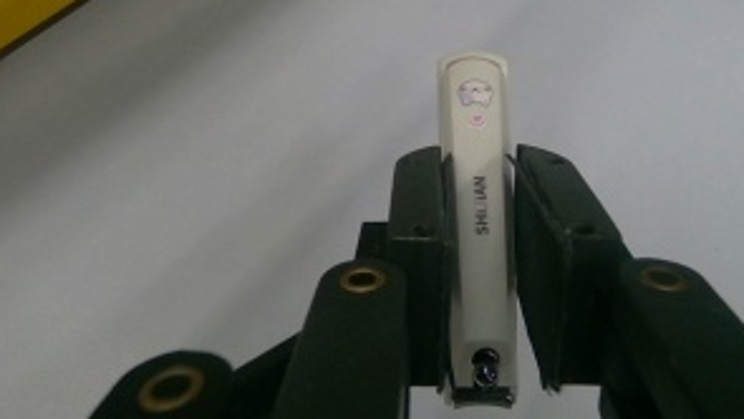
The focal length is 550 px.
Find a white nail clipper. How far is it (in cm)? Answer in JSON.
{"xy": [482, 382], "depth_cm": 8.3}
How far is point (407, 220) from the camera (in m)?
0.079
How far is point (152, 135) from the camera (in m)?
0.181
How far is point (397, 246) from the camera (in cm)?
7.5
